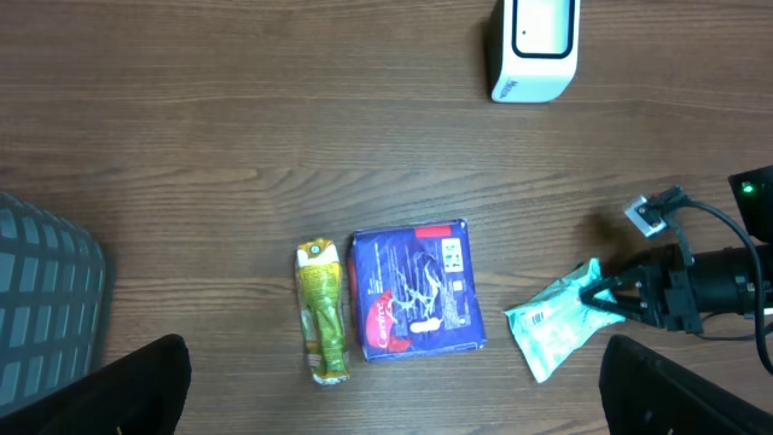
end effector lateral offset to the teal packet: right 18.2 centimetres
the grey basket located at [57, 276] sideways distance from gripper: left 26.6 centimetres
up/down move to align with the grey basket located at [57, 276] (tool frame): down 10.7 centimetres
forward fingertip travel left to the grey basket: 18.8 centimetres
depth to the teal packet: 43.2 centimetres
